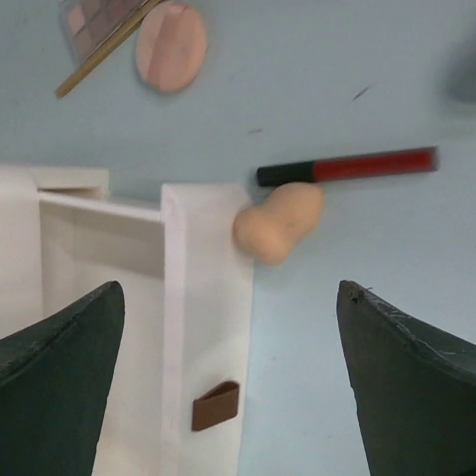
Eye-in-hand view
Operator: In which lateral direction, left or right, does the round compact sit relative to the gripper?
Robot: Left.
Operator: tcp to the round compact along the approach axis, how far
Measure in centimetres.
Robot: 20.4 cm.
